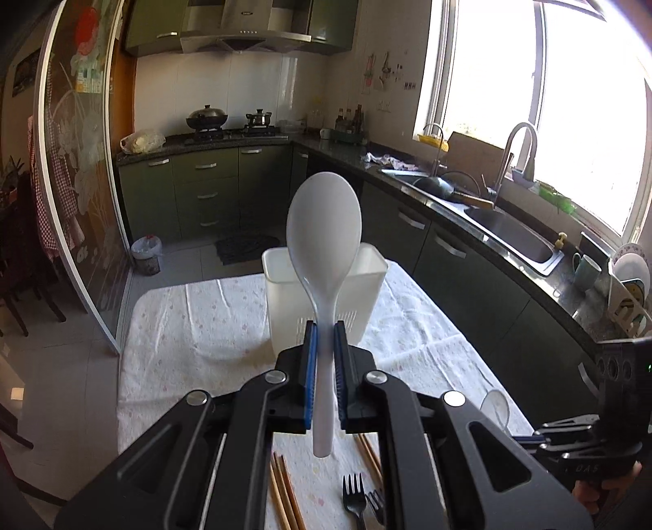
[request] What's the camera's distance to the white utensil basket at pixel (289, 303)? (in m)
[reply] Approximately 0.276 m
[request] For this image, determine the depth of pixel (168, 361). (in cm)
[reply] Approximately 31.1 cm
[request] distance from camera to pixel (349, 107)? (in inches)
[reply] Approximately 71.0 in
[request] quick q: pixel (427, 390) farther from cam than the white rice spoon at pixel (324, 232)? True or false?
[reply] True
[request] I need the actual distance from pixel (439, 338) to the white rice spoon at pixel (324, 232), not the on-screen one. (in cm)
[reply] Approximately 39.2 cm
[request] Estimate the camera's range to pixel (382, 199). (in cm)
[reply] Approximately 96.0 cm
